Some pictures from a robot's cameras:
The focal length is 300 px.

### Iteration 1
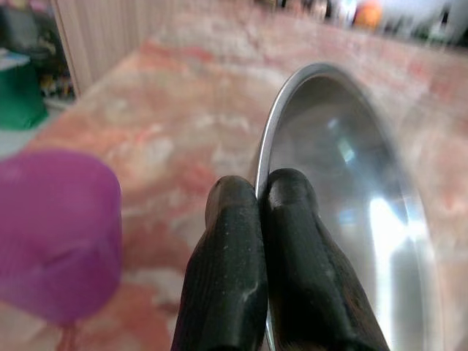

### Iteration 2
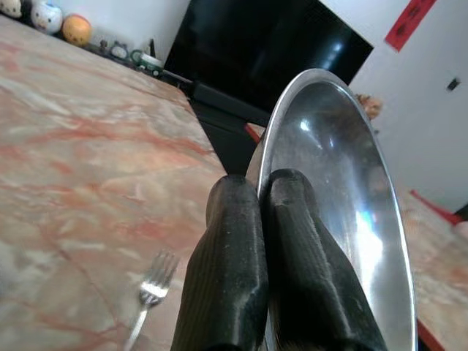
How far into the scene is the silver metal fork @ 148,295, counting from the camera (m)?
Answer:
0.263 meters
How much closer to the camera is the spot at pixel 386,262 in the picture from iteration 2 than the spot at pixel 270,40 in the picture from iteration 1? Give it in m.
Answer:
0.355 meters
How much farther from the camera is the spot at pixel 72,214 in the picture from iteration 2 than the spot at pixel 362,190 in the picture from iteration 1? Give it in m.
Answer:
0.086 meters
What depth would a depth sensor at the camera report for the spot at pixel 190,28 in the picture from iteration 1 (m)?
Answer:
0.552 meters
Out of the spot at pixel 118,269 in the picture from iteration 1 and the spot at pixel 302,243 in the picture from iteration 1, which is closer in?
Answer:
The spot at pixel 302,243 in the picture from iteration 1
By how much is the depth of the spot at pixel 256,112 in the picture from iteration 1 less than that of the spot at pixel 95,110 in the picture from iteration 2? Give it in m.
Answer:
0.135 meters
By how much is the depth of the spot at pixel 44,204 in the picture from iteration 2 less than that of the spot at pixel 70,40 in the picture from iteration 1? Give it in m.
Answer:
0.702 meters
